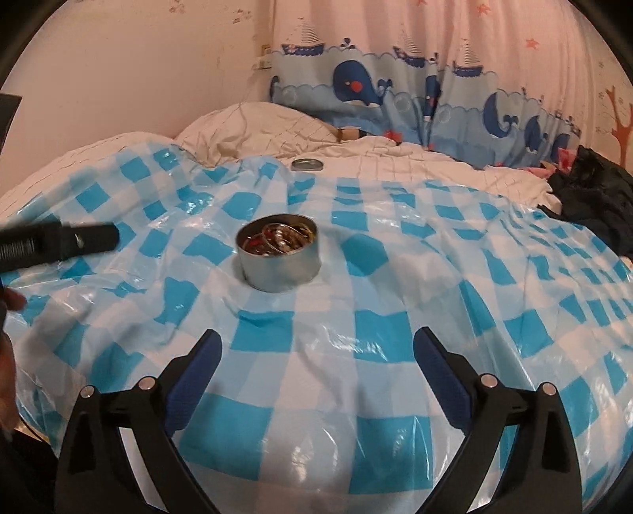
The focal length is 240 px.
Q1. is there a blue-and-white checked plastic sheet here
Return JSON.
A1. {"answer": true}

Q2. I want to know how far the whale-print cloth located at (x=395, y=99) is from the camera. I need it in inches. Return JSON.
A2. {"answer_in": 33.1}

